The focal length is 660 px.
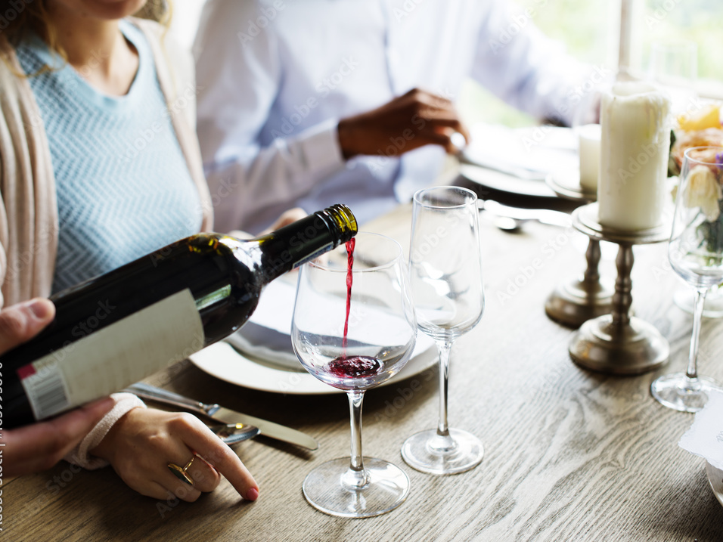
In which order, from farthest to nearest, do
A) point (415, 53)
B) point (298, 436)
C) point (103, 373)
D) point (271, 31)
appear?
point (415, 53) > point (271, 31) > point (298, 436) > point (103, 373)

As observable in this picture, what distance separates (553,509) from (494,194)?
84 cm

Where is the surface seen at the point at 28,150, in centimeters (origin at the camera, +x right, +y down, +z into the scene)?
(-51, -19, 101)

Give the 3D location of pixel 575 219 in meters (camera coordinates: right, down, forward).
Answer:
(0.27, -0.07, 0.83)

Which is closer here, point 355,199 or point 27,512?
point 27,512

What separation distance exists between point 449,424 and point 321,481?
0.54ft

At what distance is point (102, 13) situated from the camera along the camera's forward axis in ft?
3.32

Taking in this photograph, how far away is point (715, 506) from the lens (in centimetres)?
59

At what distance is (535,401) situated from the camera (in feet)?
2.48

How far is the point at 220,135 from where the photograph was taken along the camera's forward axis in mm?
1613

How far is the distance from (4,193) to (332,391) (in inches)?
24.8

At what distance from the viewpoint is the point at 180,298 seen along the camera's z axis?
1.66ft

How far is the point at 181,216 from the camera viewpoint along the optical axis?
1.28 metres

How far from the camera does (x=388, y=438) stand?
70 centimetres

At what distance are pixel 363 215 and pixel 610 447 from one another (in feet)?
3.93

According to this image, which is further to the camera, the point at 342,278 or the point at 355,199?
the point at 355,199

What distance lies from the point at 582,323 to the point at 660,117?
0.30 meters

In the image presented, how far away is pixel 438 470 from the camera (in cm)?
65

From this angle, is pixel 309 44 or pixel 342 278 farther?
pixel 309 44

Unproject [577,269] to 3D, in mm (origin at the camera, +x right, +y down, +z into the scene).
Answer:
(352, -2, 1074)

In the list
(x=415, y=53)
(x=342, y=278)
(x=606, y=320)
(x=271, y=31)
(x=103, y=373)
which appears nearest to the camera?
(x=103, y=373)

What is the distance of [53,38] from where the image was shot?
1.08 m

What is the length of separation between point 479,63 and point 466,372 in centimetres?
157
